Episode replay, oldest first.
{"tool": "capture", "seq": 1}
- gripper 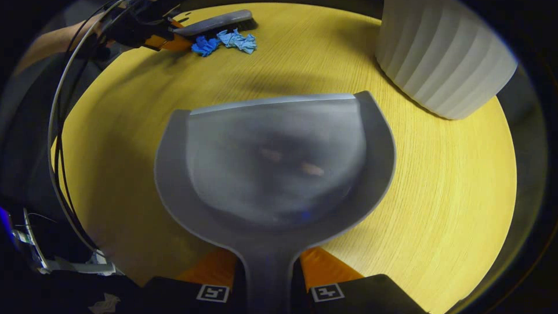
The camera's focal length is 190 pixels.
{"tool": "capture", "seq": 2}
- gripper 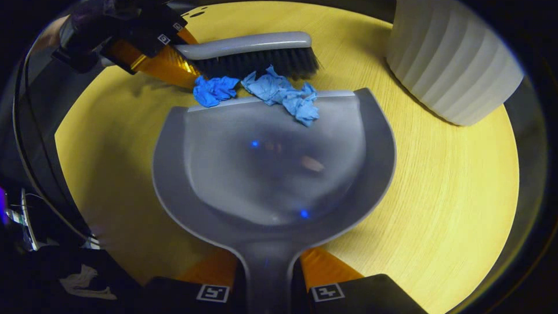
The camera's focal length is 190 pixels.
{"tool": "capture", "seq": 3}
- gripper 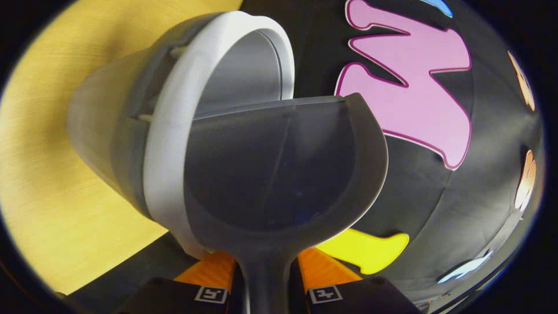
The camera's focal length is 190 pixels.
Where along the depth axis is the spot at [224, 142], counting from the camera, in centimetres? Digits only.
16.8
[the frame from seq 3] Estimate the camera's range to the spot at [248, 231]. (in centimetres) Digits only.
13.4
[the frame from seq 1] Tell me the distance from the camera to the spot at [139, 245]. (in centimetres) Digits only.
14.7
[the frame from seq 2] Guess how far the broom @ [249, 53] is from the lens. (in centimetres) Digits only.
15.7
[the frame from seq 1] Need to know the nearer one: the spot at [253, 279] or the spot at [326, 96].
spot at [253, 279]
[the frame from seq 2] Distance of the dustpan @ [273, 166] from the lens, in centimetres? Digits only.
16.2
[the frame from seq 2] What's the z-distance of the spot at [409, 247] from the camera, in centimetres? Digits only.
11.3
